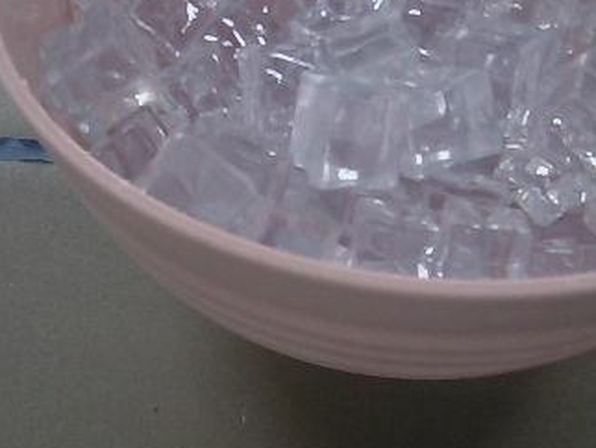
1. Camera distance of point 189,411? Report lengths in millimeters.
approximately 227 millimeters
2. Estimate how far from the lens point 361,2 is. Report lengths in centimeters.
approximately 24.3 centimeters
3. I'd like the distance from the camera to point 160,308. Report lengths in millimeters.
approximately 247 millimeters
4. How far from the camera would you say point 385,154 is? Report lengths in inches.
approximately 8.1 inches
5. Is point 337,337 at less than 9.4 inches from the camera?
yes
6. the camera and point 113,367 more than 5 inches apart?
yes
